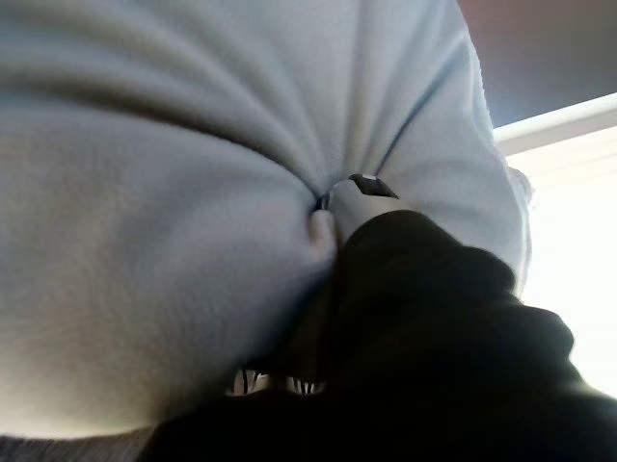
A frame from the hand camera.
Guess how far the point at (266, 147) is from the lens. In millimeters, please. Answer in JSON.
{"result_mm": 77}
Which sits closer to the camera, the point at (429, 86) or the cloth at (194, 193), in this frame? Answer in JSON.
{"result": "cloth at (194, 193)"}
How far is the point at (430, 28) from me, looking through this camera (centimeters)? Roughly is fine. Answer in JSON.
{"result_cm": 10}
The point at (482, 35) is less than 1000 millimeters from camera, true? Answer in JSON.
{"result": true}
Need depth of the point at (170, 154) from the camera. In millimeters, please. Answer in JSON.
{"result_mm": 61}
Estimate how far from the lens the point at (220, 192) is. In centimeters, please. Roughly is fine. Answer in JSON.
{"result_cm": 6}
